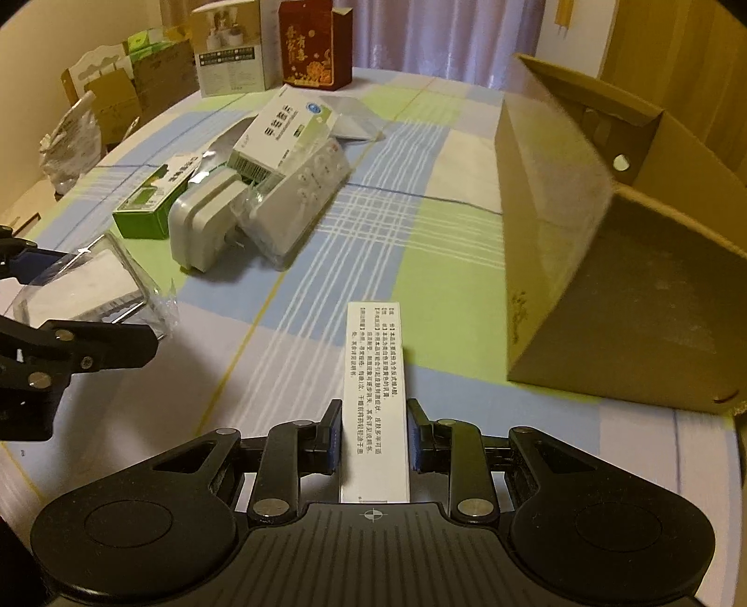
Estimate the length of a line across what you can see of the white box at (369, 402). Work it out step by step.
True span: about 2.3 cm
Edges: (343, 402), (405, 403)
Span in the image = sqrt((405 - 343)^2 + (403 - 402)^2) = 62 px
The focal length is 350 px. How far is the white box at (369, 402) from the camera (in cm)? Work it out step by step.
Distance = focal length * true span / span in the image = 350 * 2.3 / 62 = 13.0 cm
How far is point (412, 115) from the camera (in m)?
0.423
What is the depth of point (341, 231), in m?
0.267
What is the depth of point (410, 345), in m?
0.206
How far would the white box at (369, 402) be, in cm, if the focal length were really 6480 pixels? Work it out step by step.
Distance = focal length * true span / span in the image = 6480 * 2.3 / 62 = 240.4 cm
